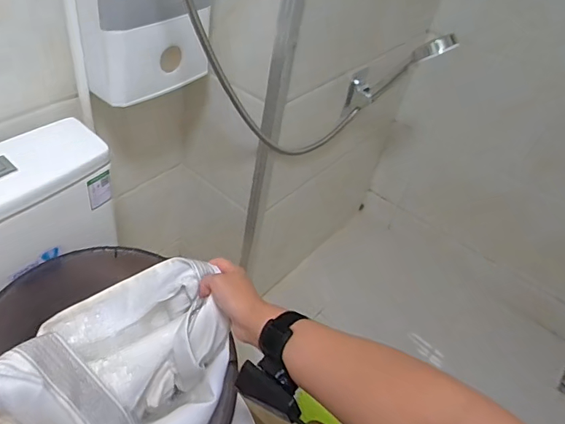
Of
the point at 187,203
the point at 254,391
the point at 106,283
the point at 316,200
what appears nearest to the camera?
the point at 254,391

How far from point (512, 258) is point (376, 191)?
46.1cm

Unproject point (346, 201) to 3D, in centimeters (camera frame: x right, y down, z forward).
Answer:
(24.1, -4.6, 176.1)

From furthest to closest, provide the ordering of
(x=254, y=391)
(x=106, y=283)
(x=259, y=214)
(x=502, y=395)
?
(x=502, y=395)
(x=259, y=214)
(x=106, y=283)
(x=254, y=391)

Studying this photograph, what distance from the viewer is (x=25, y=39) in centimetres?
62.4

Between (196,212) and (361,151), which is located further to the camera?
(361,151)

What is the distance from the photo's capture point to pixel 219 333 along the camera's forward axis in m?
0.586

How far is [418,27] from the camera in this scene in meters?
1.325

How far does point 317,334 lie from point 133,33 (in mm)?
521

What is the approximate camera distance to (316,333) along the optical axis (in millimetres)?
451

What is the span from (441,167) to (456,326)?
2.188 feet

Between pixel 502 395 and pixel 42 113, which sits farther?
pixel 502 395

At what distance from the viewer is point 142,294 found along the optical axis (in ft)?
1.974

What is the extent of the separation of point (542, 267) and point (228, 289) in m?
1.171

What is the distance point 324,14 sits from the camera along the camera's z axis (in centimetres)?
97.4

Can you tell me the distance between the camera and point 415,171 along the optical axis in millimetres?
1498

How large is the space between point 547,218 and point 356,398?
1164 millimetres

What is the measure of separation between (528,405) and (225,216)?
1.017 meters

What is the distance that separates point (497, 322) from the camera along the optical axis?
163.1cm

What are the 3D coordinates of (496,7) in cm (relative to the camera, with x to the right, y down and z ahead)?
(56.1, -54.9, 119.9)

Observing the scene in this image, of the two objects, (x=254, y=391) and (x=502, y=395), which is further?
(x=502, y=395)

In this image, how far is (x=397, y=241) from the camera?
5.685 feet

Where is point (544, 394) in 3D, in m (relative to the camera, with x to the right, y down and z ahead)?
(0.715, 0.498, 1.381)
